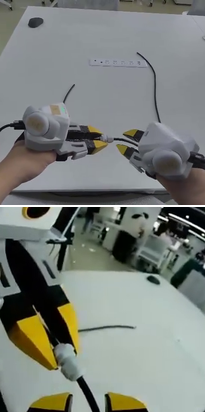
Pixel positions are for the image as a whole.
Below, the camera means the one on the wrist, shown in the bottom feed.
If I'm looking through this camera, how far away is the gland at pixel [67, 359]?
About 0.12 metres.

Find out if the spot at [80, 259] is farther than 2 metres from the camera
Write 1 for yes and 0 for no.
1

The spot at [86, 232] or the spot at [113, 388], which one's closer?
The closer one is the spot at [113, 388].

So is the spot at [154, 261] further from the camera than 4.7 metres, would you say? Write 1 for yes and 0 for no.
0

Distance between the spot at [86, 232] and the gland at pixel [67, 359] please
Roughly 5.23 metres.

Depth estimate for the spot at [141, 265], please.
The spot at [141, 265] sits about 3.37 metres away.

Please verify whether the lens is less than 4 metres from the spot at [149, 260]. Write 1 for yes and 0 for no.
1

